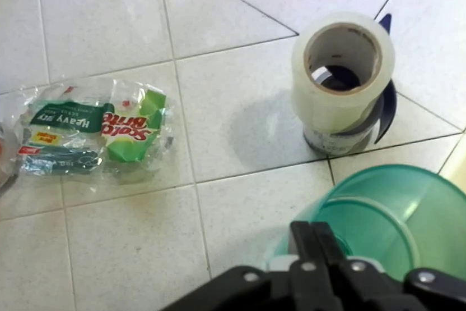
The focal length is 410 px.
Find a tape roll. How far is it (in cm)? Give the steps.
Location: (345, 41)
Endpoints: (293, 73), (392, 73)
Span in pixels = 392 - 293 = 99 px
True span: about 5.5 cm
Distance = focal length * true span / span in pixels = 410 * 5.5 / 99 = 22.8 cm
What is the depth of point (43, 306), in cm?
32.5
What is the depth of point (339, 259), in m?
0.135
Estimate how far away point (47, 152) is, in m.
0.319
